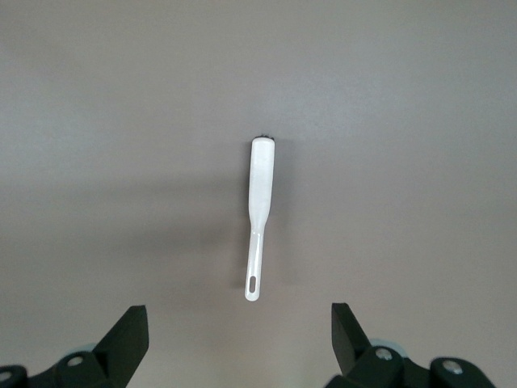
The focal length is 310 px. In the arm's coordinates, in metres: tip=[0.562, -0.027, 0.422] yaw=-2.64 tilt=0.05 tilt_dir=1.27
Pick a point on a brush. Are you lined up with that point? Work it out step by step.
Brush: pixel (260, 203)
Going straight down, the gripper lands at: (260, 196)
Offset right in the picture ~ 0.000 m
Offset up in the picture ~ -0.011 m
Picture right, in the arm's axes = (cos(yaw), sin(yaw)) = (cos(-2.64), sin(-2.64)) = (-0.877, -0.481)
Picture up, in the arm's axes = (-sin(yaw), cos(yaw)) = (0.481, -0.877)
Move = offset right * picture right + offset up * picture up = 0.000 * (-0.877, -0.481) + (-0.011) * (0.481, -0.877) = (-0.005, 0.010) m
New position = tip + move = (0.562, -0.027) + (-0.005, 0.010) = (0.557, -0.017) m
Distance to move = sqrt((-0.005)**2 + 0.010**2) = 0.011 m
Lined up (within 0.02 m)? 0.011 < 0.02, so yes
